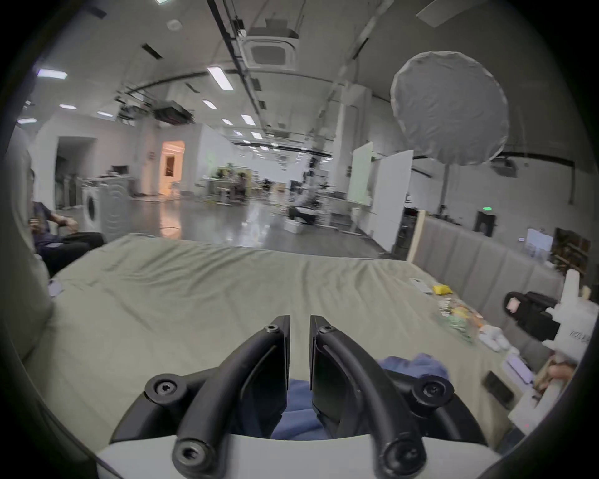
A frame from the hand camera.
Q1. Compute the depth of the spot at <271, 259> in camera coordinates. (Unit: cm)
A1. 86.1 cm

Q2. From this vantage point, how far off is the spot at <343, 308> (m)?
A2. 0.568 m

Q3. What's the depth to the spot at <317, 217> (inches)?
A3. 164.2 in

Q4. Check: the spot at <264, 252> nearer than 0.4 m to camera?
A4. nope

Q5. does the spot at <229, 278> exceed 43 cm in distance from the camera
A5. yep

